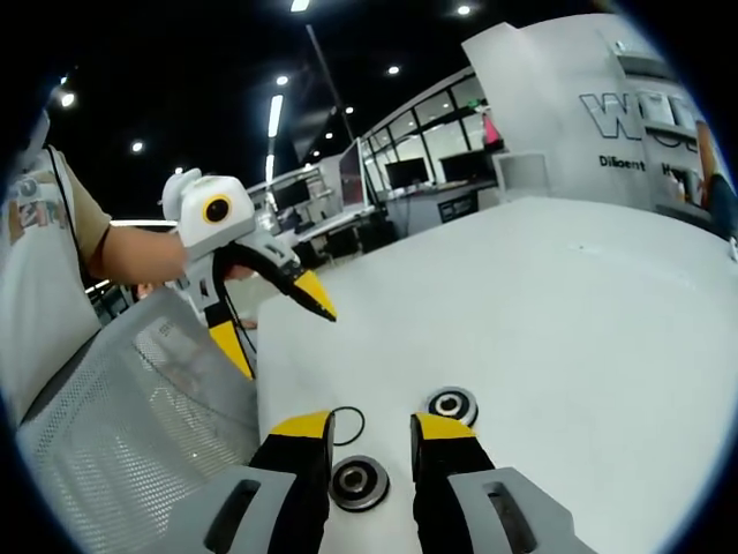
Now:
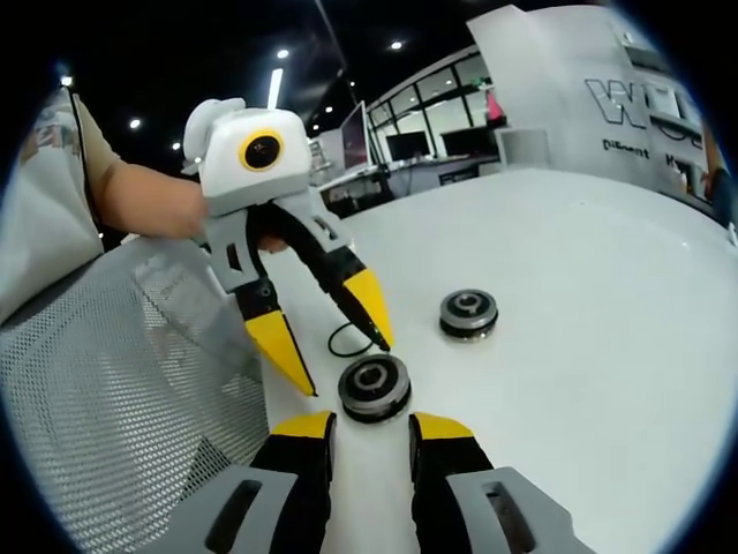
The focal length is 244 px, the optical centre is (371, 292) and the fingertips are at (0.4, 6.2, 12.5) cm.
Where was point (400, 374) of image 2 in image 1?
[379, 475]
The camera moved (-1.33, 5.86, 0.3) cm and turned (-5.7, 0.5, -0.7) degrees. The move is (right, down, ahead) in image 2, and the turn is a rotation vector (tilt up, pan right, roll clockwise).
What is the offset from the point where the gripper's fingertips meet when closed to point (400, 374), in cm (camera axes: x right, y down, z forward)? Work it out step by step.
Match in image 1: (379, 475)
Lens distortion: too large to triangulate
Estimated depth ≈ 13.1 cm
Right of the camera ≈ 1.6 cm
Down from the camera ≈ 4.6 cm
Offset = (right, down, depth) - fingertips = (1.6, 4.6, 13.1) - (0.4, 6.2, 12.5) = (1.2, -1.6, 0.6) cm
Between the fingers? maybe
